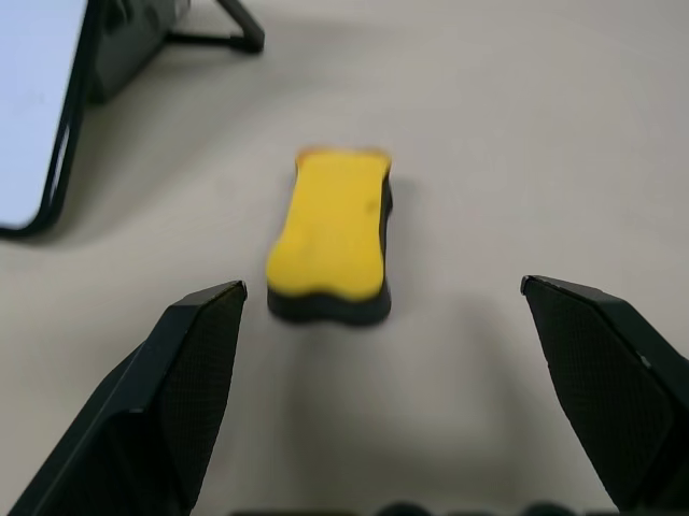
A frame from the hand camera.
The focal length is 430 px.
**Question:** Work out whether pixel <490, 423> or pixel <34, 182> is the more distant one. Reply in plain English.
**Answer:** Of the two, pixel <490, 423> and pixel <34, 182>, the farther is pixel <34, 182>.

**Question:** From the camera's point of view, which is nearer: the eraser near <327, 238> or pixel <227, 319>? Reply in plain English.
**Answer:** Of the eraser near <327, 238> and pixel <227, 319>, the lower depth value goes to pixel <227, 319>.

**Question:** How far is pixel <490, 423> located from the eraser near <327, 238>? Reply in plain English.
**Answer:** The actual distance between pixel <490, 423> and the eraser near <327, 238> is close to 0.069 m.

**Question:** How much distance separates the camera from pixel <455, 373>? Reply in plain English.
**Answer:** Seen from the camera, pixel <455, 373> lies at a depth of 0.120 m.

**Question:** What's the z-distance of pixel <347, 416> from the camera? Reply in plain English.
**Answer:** The camera's distance to pixel <347, 416> comes out to 0.112 m.

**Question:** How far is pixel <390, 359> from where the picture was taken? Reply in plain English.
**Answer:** The estimated depth of pixel <390, 359> from the camera is 0.124 m.

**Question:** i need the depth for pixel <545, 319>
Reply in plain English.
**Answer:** From the lens, pixel <545, 319> is about 0.094 m away.

